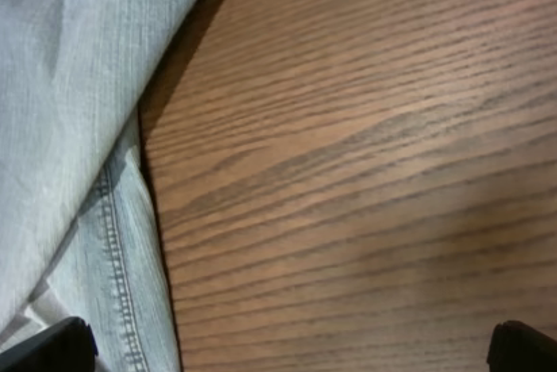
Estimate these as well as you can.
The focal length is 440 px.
**How long is a straight line from the fingertips to the denim at <16, 246>?**
about 25.0 centimetres

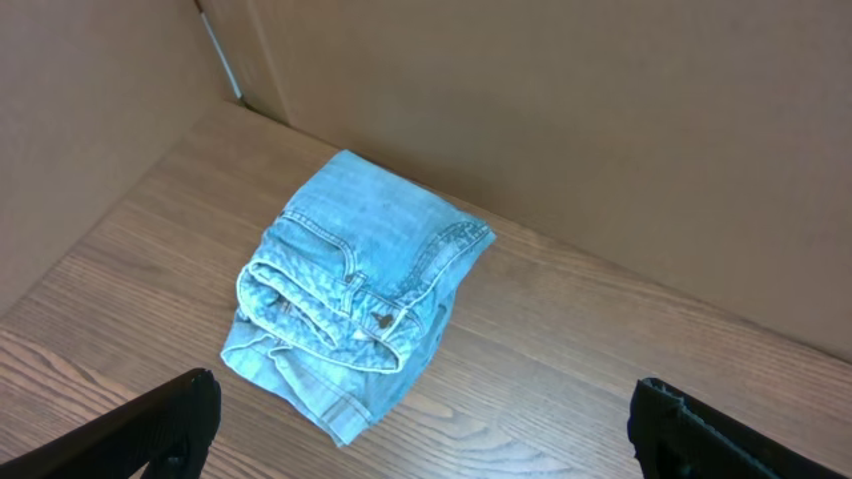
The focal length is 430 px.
**How long is a straight line from the fingertips to the denim at <370, 248>?**
about 39.1 centimetres

